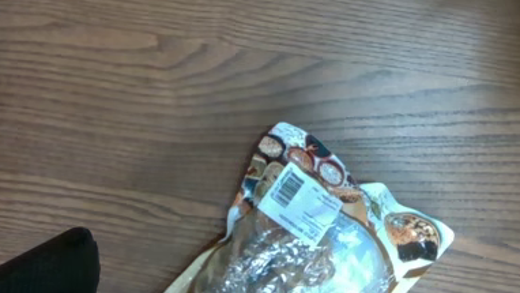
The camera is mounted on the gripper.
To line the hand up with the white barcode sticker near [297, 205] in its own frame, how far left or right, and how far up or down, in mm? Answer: left by 19, down by 129
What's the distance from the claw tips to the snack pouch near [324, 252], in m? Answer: 0.218
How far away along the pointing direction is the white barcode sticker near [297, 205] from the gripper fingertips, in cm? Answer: 17.2
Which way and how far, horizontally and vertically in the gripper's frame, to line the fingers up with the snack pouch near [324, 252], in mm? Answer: left by 1, down by 155
